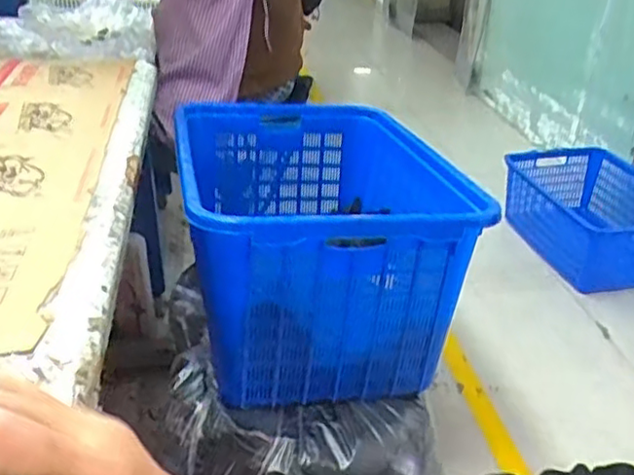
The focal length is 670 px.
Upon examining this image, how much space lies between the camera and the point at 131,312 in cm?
172.9

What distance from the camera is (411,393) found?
1.245 metres

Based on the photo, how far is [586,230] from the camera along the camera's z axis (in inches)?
80.35

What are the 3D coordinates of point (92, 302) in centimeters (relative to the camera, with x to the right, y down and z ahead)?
(-23.9, 6.9, 71.1)

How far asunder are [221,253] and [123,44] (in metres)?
0.885

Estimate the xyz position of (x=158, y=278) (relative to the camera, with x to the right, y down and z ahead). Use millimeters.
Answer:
(-412, 107, 1738)

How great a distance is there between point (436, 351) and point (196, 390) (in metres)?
0.442

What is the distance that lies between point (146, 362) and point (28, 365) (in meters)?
1.166

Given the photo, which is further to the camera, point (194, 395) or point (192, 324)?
point (192, 324)

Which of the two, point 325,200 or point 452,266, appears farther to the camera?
point 325,200

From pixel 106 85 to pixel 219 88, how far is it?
0.411m

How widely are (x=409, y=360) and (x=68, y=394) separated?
2.434 ft

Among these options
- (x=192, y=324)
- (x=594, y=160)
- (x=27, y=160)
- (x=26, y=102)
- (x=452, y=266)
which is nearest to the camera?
(x=27, y=160)

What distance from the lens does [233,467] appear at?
1121 millimetres

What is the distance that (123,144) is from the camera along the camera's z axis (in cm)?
109.9

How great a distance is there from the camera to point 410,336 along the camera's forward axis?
1198 millimetres

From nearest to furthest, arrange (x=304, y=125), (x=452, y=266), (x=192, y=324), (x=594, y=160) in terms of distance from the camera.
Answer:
(x=452, y=266) < (x=192, y=324) < (x=304, y=125) < (x=594, y=160)

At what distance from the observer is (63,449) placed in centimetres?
23.3

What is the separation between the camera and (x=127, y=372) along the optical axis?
1.749m

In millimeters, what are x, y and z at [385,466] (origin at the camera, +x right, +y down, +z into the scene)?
(115, 387, 1128)

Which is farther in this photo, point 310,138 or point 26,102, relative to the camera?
point 310,138

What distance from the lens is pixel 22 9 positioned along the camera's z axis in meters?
2.056

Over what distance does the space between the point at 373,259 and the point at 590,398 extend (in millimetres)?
888
